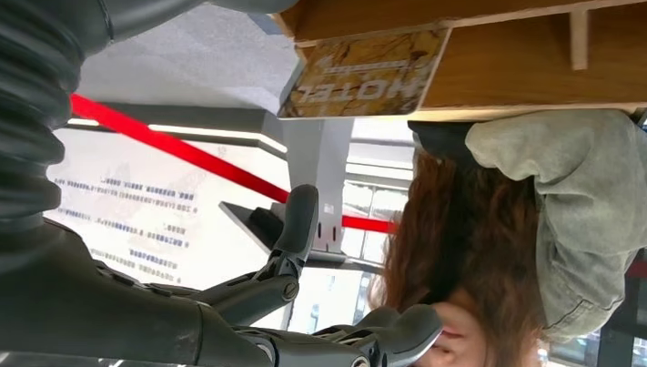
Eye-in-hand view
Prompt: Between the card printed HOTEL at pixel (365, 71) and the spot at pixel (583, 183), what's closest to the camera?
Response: The card printed HOTEL at pixel (365, 71) is closer to the camera.

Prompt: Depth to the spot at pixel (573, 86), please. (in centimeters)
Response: 12.1 cm, roughly.

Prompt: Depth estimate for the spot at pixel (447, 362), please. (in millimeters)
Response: 548 mm from the camera.

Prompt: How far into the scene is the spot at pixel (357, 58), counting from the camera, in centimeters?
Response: 13.9 cm or so.

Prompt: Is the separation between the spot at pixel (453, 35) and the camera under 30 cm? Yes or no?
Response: yes

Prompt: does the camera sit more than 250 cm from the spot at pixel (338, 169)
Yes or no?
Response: no

